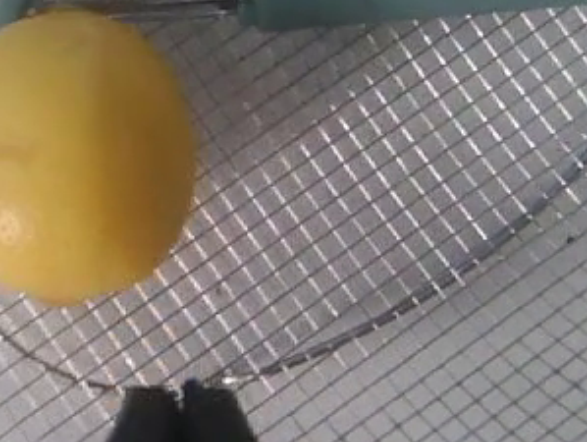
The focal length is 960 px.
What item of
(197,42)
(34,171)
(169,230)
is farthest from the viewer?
(197,42)

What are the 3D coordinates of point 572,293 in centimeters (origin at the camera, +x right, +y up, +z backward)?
(7.3, -1.9, -27.1)

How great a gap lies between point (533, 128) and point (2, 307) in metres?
0.146

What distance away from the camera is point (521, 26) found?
10.43 inches

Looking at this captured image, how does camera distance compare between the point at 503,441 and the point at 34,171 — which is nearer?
the point at 34,171

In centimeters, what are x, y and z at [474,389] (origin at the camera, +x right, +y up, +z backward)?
(4.7, -4.4, -26.5)

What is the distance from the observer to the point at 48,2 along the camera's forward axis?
230 millimetres

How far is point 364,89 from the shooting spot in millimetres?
257

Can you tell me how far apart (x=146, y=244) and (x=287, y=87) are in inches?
2.96

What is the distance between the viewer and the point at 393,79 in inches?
10.19

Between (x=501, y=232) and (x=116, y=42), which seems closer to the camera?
(x=116, y=42)

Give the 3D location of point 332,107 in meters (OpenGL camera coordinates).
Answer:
(0.010, 0.030, -0.255)

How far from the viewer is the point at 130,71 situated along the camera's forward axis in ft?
0.628

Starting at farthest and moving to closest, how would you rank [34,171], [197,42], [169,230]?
[197,42] → [169,230] → [34,171]

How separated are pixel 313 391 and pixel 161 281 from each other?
0.160ft

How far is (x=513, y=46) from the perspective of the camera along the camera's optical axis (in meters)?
0.265

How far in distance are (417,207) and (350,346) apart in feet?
0.133

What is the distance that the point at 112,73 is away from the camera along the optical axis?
0.188 m

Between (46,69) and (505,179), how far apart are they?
13.3cm

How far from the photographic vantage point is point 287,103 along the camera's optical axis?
0.827ft

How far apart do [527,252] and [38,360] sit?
0.131m

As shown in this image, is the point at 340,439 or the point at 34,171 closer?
the point at 34,171

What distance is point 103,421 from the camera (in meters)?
0.242
